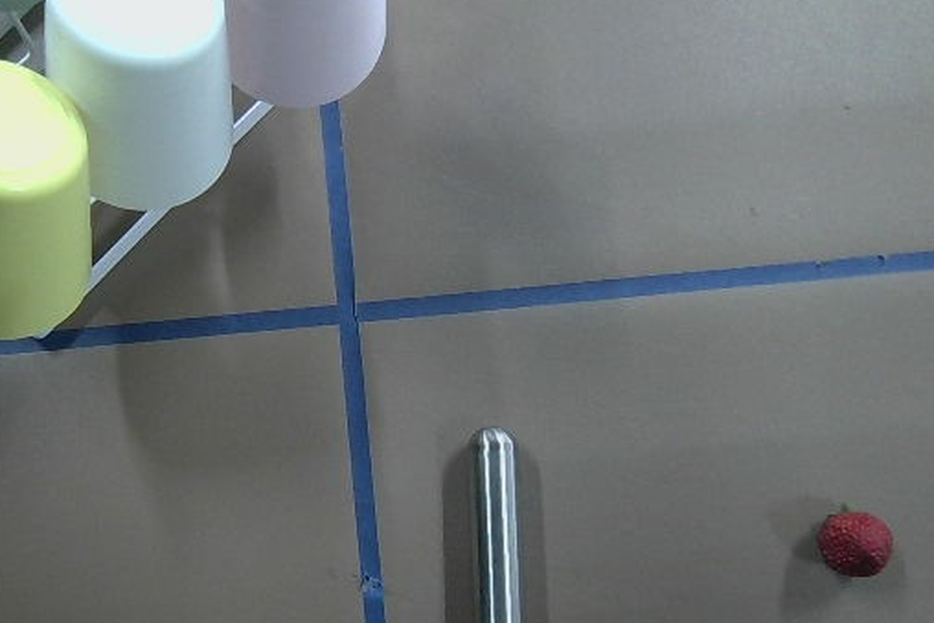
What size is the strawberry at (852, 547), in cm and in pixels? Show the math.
Actual size ≈ 3.0 cm
Opposite edges: (847, 577), (860, 512)
Apparent size = √((860 − 847)² + (577 − 512)²) = 66 px
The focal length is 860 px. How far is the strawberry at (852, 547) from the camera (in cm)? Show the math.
Depth = focal length × actual size ÷ apparent size = 860 × 3.0 ÷ 66 = 39.1 cm
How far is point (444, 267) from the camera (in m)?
0.424
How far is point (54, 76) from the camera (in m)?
0.295
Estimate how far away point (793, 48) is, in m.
0.428
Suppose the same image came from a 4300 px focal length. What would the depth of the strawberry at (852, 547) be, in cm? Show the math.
Depth = focal length × actual size ÷ apparent size = 4300 × 3.0 ÷ 66 = 195.5 cm
